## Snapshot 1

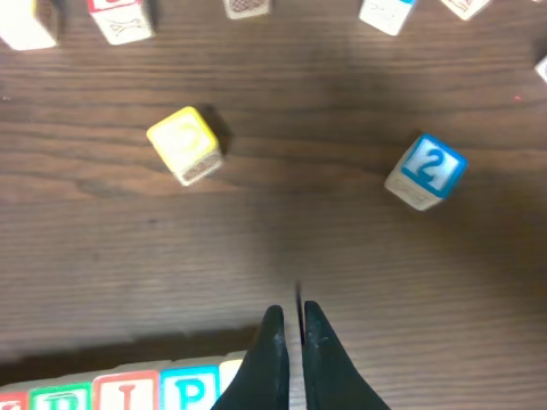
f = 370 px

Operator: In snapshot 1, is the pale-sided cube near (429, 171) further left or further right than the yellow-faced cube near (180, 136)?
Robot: right
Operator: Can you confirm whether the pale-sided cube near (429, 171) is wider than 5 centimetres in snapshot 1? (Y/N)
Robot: N
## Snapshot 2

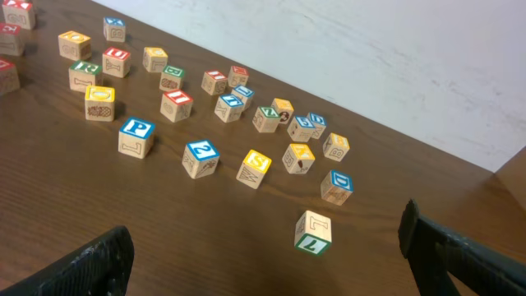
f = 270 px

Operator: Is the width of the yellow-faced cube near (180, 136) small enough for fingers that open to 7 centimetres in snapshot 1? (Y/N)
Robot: Y
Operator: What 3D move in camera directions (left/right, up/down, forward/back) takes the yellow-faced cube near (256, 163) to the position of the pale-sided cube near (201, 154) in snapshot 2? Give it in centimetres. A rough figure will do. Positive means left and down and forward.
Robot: 6, -1, -2
